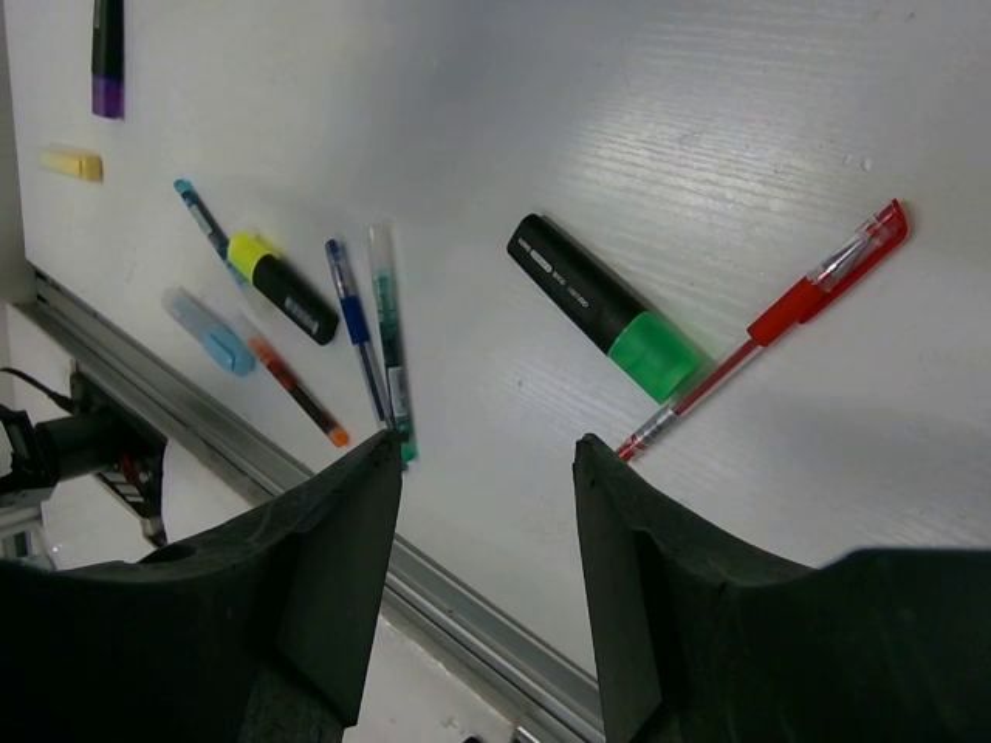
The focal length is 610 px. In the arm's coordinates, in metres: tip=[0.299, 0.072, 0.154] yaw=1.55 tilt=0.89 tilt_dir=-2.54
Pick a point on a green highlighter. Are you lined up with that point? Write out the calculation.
Green highlighter: pixel (644, 347)
Spot straight below the gripper: (676, 368)
Error right in the picture ≈ -0.014 m
Error up in the picture ≈ 0.008 m
Picture right, in the arm's axes = (cos(yaw), sin(yaw)) = (cos(1.55), sin(1.55)) = (0.021, 1.000)
Picture up, in the arm's axes = (-sin(yaw), cos(yaw)) = (-1.000, 0.021)
Move = error right · picture right + error up · picture up = -0.014 · (0.021, 1.000) + 0.008 · (-1.000, 0.021) = (-0.008, -0.014) m
Target = tip + move = (0.299, 0.072) + (-0.008, -0.014) = (0.291, 0.058) m
Length of the move = √((-0.008)² + (-0.014)²) = 0.016 m
Lined up (within 0.02 m)? 0.016 < 0.02, so yes
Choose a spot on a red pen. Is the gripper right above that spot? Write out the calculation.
Red pen: pixel (883, 232)
Spot straight below the gripper: (676, 368)
Error right in the picture ≈ 0.068 m
Error up in the picture ≈ 0.053 m
Picture right, in the arm's axes = (cos(yaw), sin(yaw)) = (cos(1.55), sin(1.55)) = (0.021, 1.000)
Picture up, in the arm's axes = (-sin(yaw), cos(yaw)) = (-1.000, 0.021)
Move = error right · picture right + error up · picture up = 0.068 · (0.021, 1.000) + 0.053 · (-1.000, 0.021) = (-0.052, 0.069) m
Target = tip + move = (0.299, 0.072) + (-0.052, 0.069) = (0.247, 0.141) m
Length of the move = √((-0.052)² + 0.069²) = 0.086 m
Lined up (within 0.02 m)? 0.086 ≥ 0.02, so no
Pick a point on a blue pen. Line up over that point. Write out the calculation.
Blue pen: pixel (342, 274)
Spot straight below the gripper: (676, 368)
Error right in the picture ≈ -0.219 m
Error up in the picture ≈ 0.033 m
Picture right, in the arm's axes = (cos(yaw), sin(yaw)) = (cos(1.55), sin(1.55)) = (0.021, 1.000)
Picture up, in the arm's axes = (-sin(yaw), cos(yaw)) = (-1.000, 0.021)
Move = error right · picture right + error up · picture up = -0.219 · (0.021, 1.000) + 0.033 · (-1.000, 0.021) = (-0.038, -0.218) m
Target = tip + move = (0.299, 0.072) + (-0.038, -0.218) = (0.261, -0.146) m
Length of the move = √((-0.038)² + (-0.218)²) = 0.221 m
Lined up already (within 0.02 m)? 0.221 ≥ 0.02, so no
